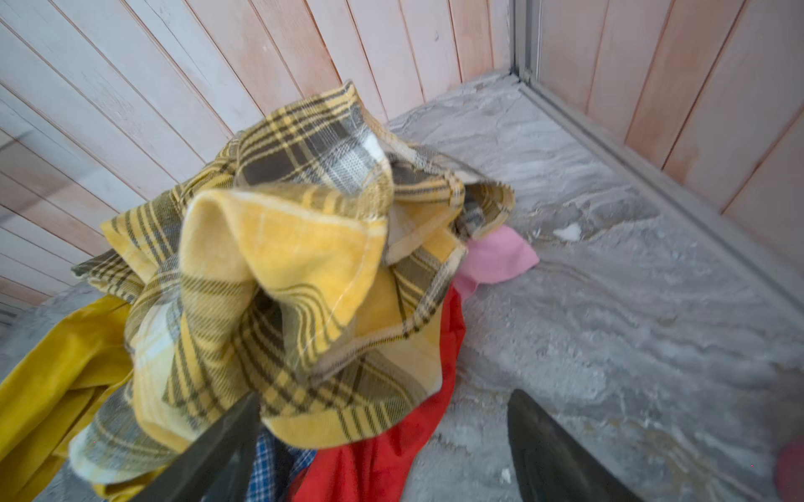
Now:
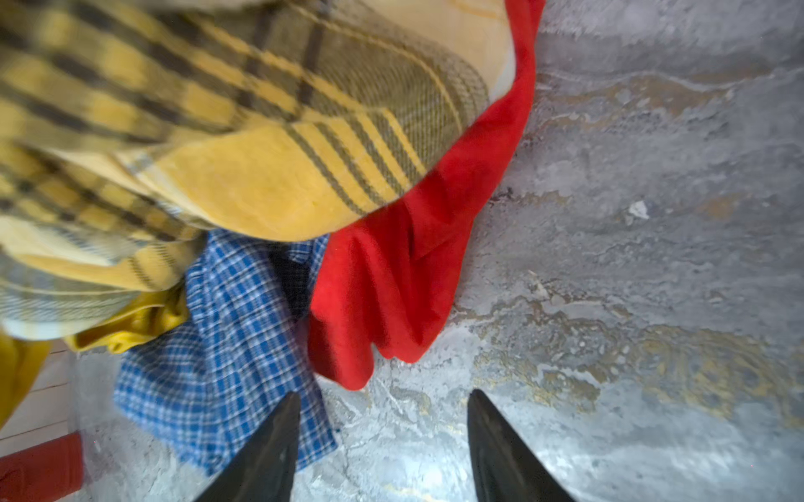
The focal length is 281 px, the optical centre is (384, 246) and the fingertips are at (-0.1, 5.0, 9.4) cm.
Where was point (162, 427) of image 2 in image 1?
out of view
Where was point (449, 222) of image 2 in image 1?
[400, 454]
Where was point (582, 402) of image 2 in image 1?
out of view
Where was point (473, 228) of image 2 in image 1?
[415, 459]
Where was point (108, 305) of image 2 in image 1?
[154, 462]
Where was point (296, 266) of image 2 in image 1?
[289, 458]
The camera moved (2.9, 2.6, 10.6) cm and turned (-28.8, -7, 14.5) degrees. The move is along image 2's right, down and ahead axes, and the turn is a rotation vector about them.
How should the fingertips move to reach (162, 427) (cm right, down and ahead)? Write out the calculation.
In image 1: out of view, so can't triangulate
Estimated depth ≈ 12.7 cm
Right of the camera ≈ -10.0 cm
Down from the camera ≈ 7.7 cm
From the fingertips = (right, down, depth) - fingertips = (-10.0, 7.7, 12.7) - (-0.1, 5.0, 9.4) = (-9.9, 2.7, 3.3) cm
Would the fingertips close on that exact spot? no
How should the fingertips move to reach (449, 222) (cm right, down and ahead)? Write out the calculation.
In image 1: (400, 454)
Lens distortion: small, but non-square pixels can throw off triangulation
Estimated depth ≈ 12.0 cm
Right of the camera = (x - centre x) * depth / focal length = (449 - 384) * 12.0 / 281 = 2.8 cm
Down from the camera = (y - centre y) * depth / focal length = (222 - 246) * 12.0 / 281 = -1.0 cm
From the fingertips = (right, down, depth) - fingertips = (2.8, -1.0, 12.0) - (-0.1, 5.0, 9.4) = (2.9, -6.0, 2.6) cm
Would the fingertips close on that exact spot? no
